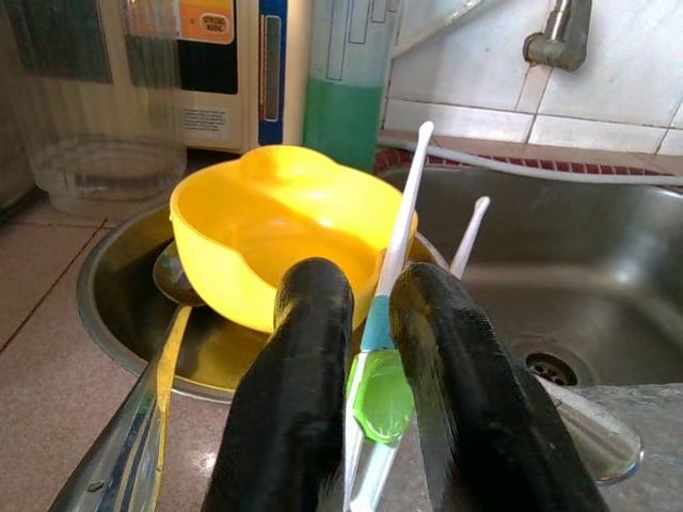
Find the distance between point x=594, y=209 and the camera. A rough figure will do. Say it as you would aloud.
fifty-one centimetres
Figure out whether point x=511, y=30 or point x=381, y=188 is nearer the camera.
point x=381, y=188
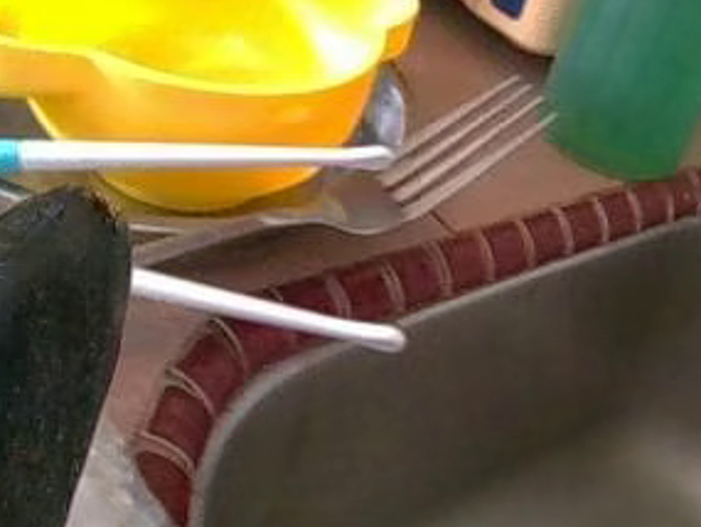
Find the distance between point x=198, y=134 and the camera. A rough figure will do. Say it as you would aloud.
twenty-five centimetres
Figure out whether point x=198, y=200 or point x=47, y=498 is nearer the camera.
point x=47, y=498
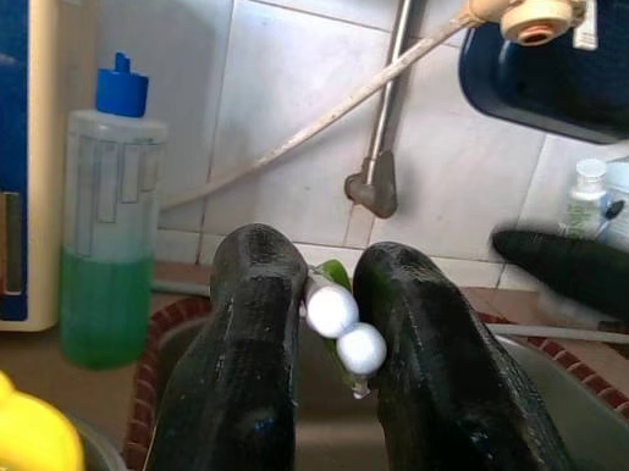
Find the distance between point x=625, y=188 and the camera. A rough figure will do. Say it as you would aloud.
fifty-eight centimetres
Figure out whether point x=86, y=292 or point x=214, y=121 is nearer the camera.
point x=86, y=292
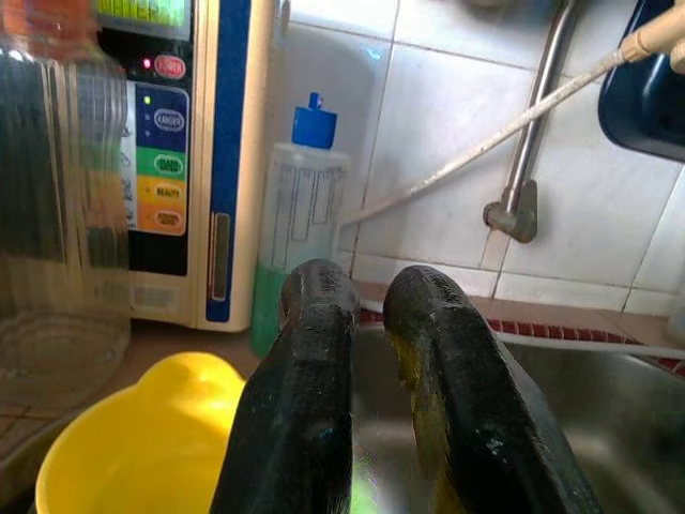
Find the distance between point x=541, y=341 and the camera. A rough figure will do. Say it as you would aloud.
forty-eight centimetres
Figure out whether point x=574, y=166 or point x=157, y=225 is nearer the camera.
point x=157, y=225
